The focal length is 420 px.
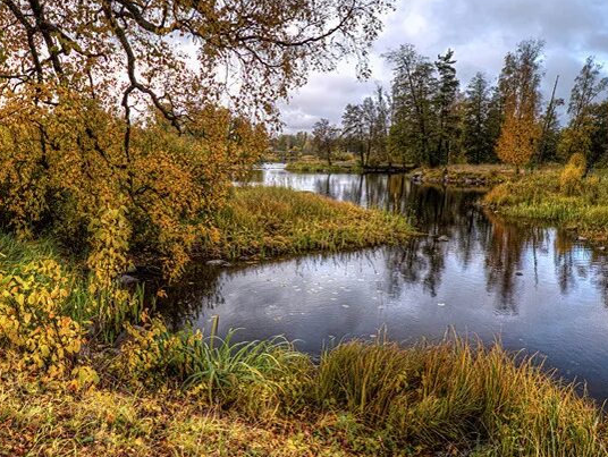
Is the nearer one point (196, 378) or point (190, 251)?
point (196, 378)

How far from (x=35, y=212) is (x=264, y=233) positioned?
6.94m

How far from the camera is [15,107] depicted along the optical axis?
5.40 m

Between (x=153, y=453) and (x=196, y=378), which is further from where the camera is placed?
(x=196, y=378)

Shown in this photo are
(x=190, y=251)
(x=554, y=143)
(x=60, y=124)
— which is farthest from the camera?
(x=554, y=143)

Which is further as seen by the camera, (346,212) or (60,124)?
(346,212)

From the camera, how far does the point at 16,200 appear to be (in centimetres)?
794

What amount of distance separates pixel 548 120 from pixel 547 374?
124 feet

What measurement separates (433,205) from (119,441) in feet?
79.4

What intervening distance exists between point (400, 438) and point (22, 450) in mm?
3432

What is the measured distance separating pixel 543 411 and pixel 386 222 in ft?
43.1

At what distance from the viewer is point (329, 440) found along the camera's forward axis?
4.35 m

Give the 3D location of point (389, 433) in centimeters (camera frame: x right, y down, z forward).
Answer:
(95, 223, 463)

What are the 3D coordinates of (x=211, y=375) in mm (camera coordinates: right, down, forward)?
(-1042, 1686, 5016)

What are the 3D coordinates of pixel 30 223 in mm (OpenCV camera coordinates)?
(-5573, -105, 9147)

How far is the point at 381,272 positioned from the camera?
39.5 feet

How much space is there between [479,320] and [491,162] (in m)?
43.9

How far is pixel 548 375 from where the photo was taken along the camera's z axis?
625 centimetres

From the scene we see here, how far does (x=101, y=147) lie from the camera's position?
6.77 m

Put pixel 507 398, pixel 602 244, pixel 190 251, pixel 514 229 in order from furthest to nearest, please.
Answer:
pixel 514 229 → pixel 602 244 → pixel 190 251 → pixel 507 398

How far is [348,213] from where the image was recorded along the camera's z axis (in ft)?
57.5

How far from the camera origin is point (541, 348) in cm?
751

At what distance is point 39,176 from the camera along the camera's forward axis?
875 centimetres
